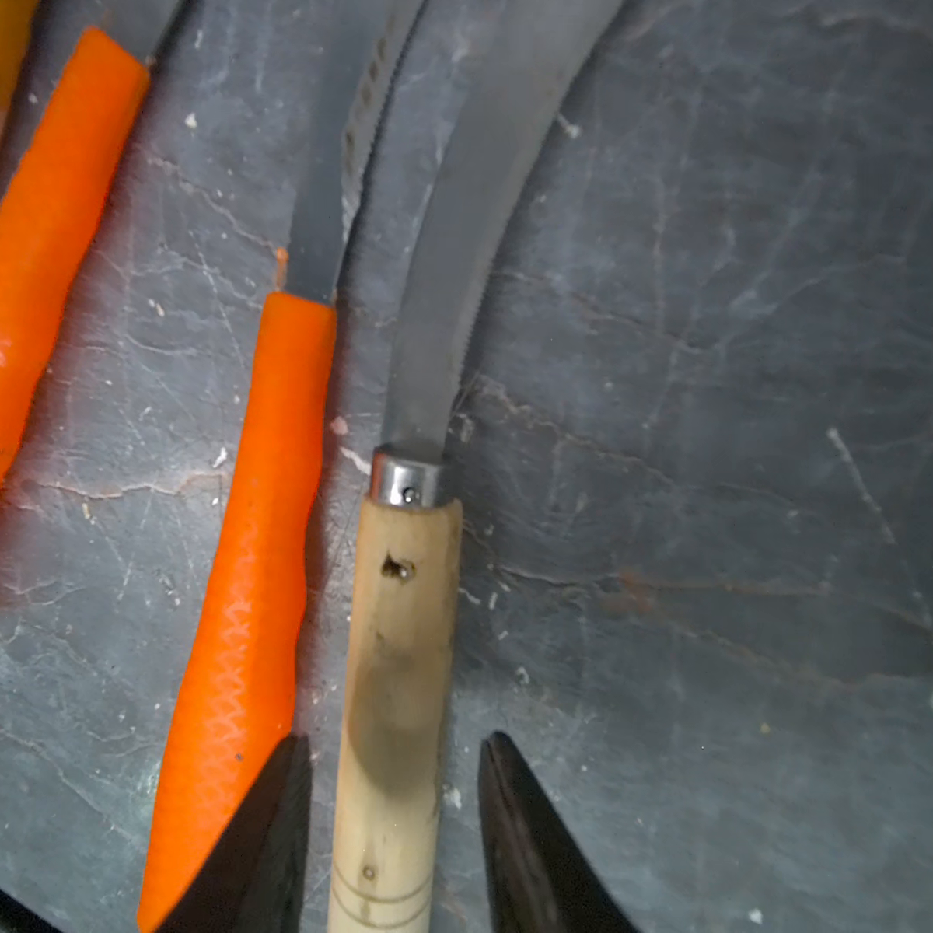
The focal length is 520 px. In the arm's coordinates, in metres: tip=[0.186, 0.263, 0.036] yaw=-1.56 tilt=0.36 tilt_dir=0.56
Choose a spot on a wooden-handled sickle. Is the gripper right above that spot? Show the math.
Wooden-handled sickle: pixel (401, 583)
Going straight down, the gripper lands at: (407, 734)
Gap right in the image: about -0.001 m
Gap up in the image: about 0.029 m
Image right, in the arm's axes = (cos(yaw), sin(yaw)) = (cos(-1.56), sin(-1.56)) = (0.011, -1.000)
Image up, in the arm's axes = (-sin(yaw), cos(yaw)) = (1.000, 0.011)
Move = gap right * image right + gap up * image up = -0.001 * (0.011, -1.000) + 0.029 * (1.000, 0.011) = (0.029, 0.001) m
Goal = tip + move = (0.186, 0.263) + (0.029, 0.001) = (0.215, 0.264) m
Distance to move = sqrt(0.029^2 + 0.001^2) = 0.029 m
Lined up (within 0.02 m)? 0.029 >= 0.02, so no
